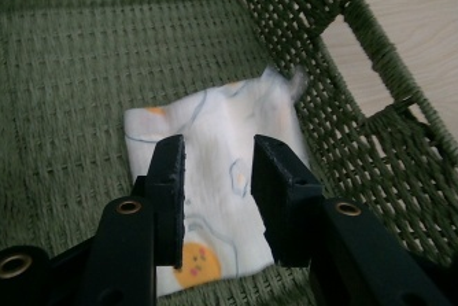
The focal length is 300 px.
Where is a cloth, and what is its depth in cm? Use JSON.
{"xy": [240, 110], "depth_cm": 25.7}
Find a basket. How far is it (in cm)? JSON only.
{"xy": [48, 52], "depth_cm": 26.6}
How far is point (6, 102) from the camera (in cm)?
22.7
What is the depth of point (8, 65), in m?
0.251
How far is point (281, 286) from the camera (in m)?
0.234
